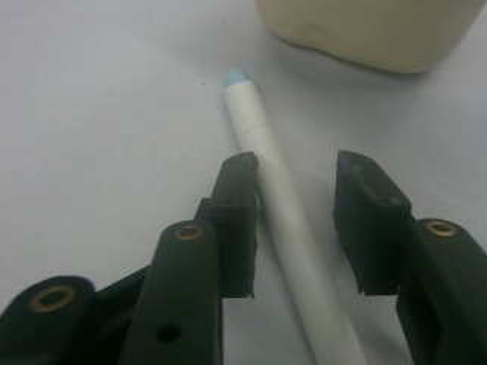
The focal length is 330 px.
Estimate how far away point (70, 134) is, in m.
0.126
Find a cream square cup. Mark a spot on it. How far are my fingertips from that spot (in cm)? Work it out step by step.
Where the fingertips would meet: pixel (298, 201), depth ≈ 11.2 cm
Cream square cup: pixel (375, 29), depth ≈ 11.1 cm
Ahead = object depth − fingertip depth = 11.1 − 11.2 = -0.1 cm
Right of the fingertips ≈ 2.6 cm
Down from the fingertips ≈ -5.8 cm
Total distance = √(ahead² + right² + down²) = √((-0.1)² + 2.6² + (-5.8)²) = 6.4 cm
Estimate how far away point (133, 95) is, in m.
0.133
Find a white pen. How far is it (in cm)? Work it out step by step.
Location: (277, 189)
Opposite edges: (269, 230), (304, 215)
Size in the image = √((304 − 269)² + (230 − 215)²) = 38 px
Actual size ≈ 1.0 cm
Distance = focal length × actual size ÷ size in the image = 330 × 1.0 ÷ 38 = 8.7 cm
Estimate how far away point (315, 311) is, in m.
0.080
